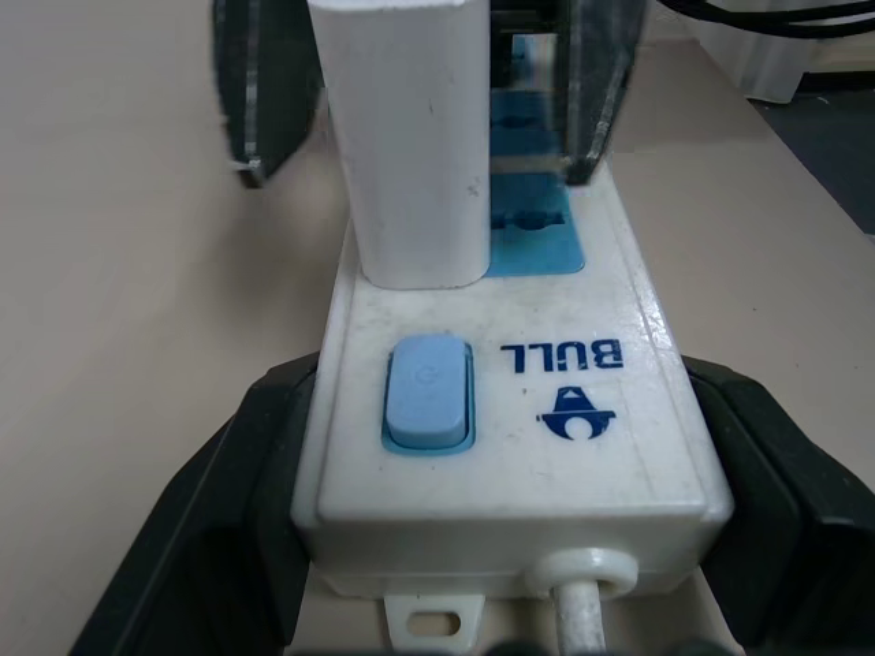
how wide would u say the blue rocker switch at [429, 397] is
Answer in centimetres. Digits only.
1.2
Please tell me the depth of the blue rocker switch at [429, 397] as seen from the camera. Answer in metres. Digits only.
0.075
